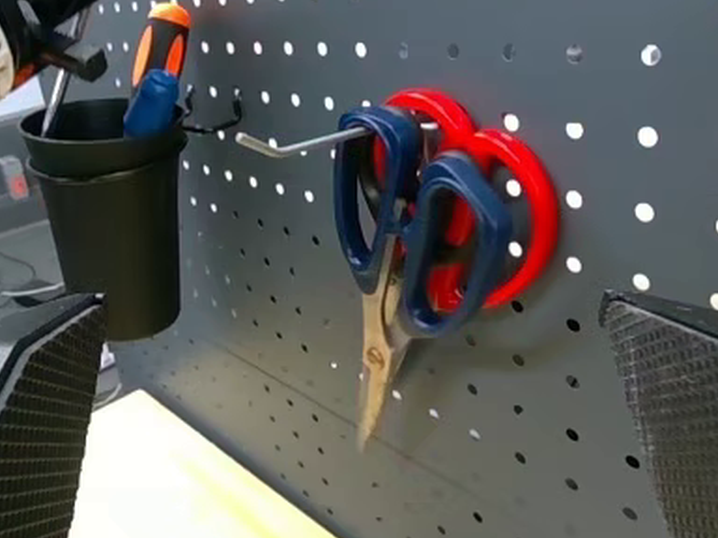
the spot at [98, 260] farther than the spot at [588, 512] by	0.078 m
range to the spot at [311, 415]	0.437 m
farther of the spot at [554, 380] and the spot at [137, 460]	The spot at [137, 460]
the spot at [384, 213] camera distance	0.283 m
